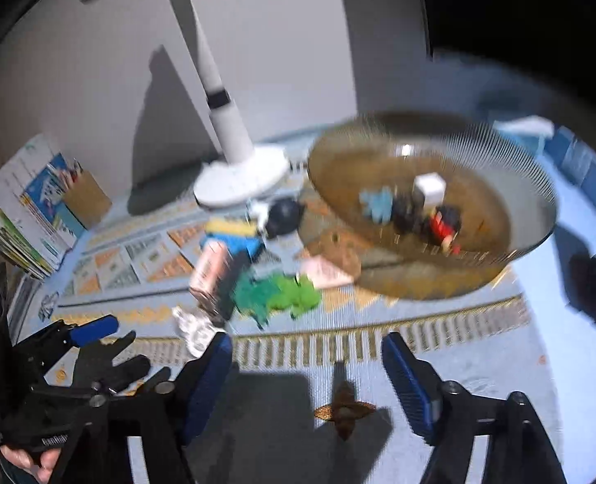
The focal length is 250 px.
### Less than 8.7 cm between the lens and the point at 367,421? Yes or no?
No.

### How far does the point at 453,235 sit from the point at 489,303? (in centimetres)
Approx. 7.2 cm.

### Checking: how far is the point at 367,421 from the point at 177,371? (in centimetres)
Approx. 17.4 cm.

### How far is the point at 453,235 from where the picture was taken? (in centimetres)
Approx. 20.7 cm.

### Is the point at 489,303 less than 8 cm away from where the picture was taken? Yes or no?
No.

